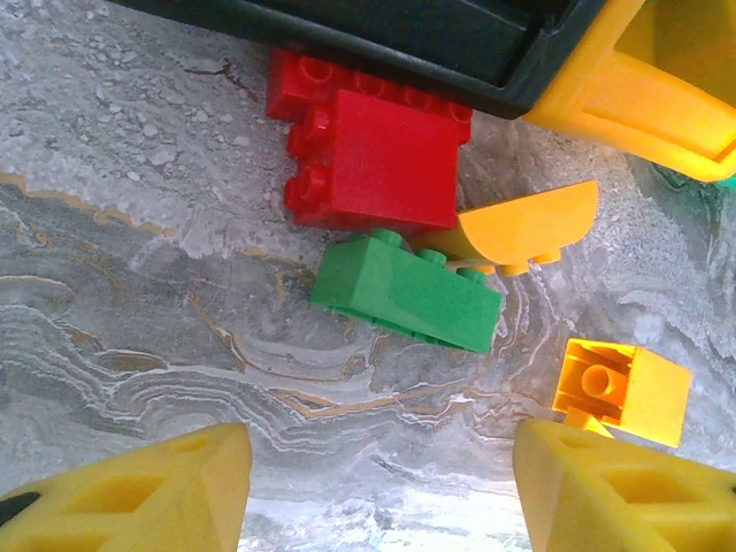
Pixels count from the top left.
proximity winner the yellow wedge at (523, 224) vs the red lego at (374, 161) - The red lego
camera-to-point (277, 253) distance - 13.8 cm
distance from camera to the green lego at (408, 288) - 12.2 cm
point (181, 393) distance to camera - 12.5 cm
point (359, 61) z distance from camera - 12.0 cm
